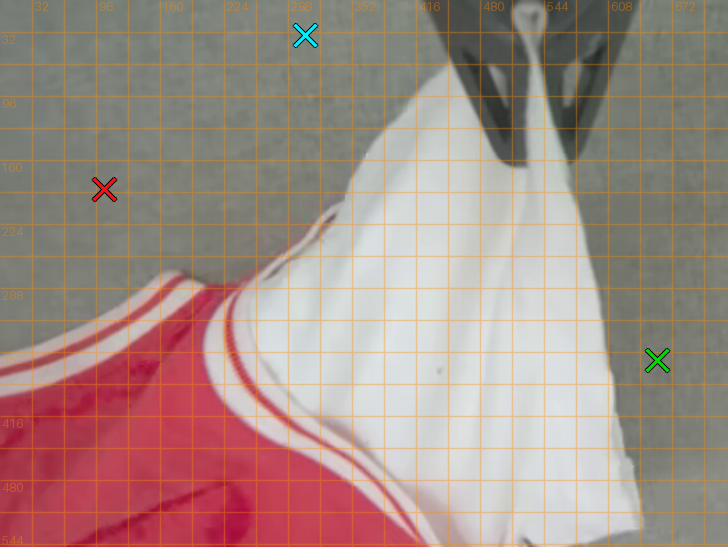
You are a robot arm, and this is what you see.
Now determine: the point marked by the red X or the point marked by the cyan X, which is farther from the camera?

point marked by the red X

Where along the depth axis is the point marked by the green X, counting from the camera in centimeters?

24.2

